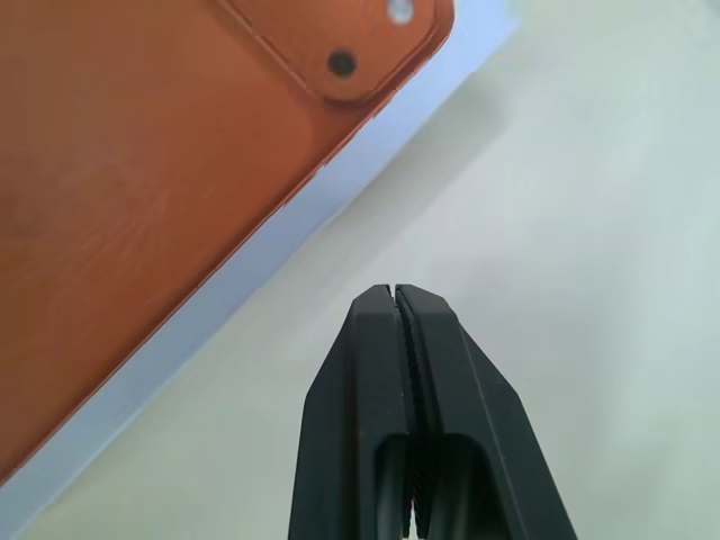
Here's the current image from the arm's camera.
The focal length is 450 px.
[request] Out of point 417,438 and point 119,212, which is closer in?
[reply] point 417,438
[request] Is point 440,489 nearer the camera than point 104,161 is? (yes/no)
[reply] yes
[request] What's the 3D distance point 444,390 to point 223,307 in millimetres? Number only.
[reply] 72
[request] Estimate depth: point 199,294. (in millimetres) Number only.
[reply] 115
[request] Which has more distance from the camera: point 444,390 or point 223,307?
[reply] point 223,307
